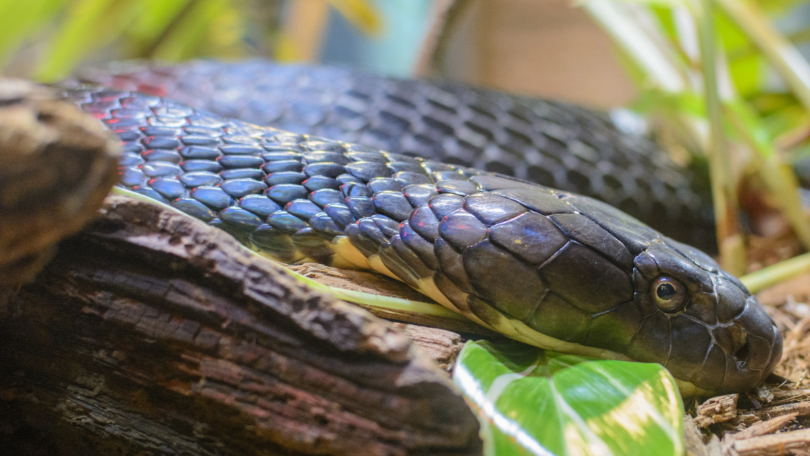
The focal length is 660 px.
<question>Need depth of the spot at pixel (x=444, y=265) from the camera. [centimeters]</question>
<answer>14.4cm</answer>
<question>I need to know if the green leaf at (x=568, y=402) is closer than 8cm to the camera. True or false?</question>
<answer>False</answer>
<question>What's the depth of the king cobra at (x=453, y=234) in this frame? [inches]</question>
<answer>5.7in</answer>
